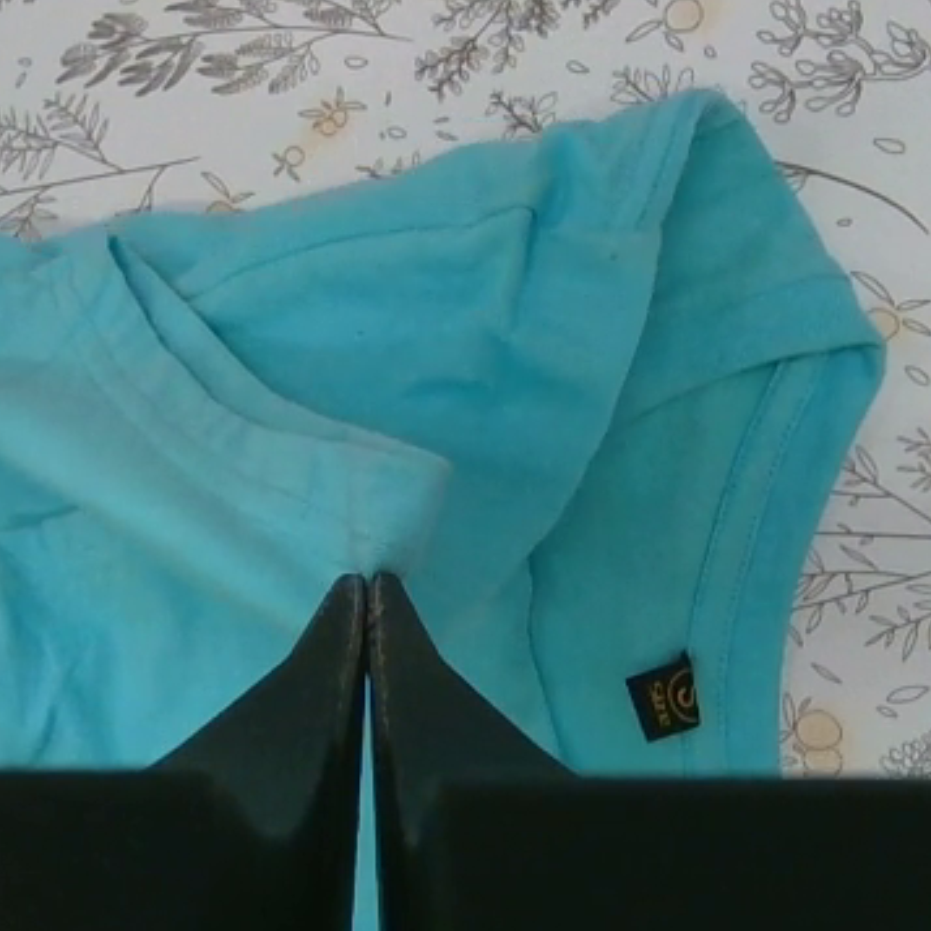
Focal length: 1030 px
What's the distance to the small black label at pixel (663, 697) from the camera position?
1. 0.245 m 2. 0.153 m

1

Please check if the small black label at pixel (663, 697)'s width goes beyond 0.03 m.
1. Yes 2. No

2

